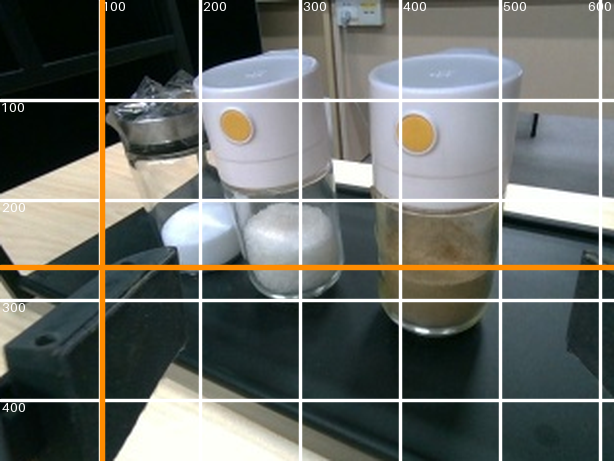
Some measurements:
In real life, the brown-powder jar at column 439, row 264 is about one hundred thirty-four millimetres long.
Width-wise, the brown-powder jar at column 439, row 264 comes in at fifty-four millimetres.
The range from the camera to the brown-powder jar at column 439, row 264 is one hundred eighty-nine millimetres.
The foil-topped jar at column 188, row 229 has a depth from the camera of two hundred sixty-five millimetres.
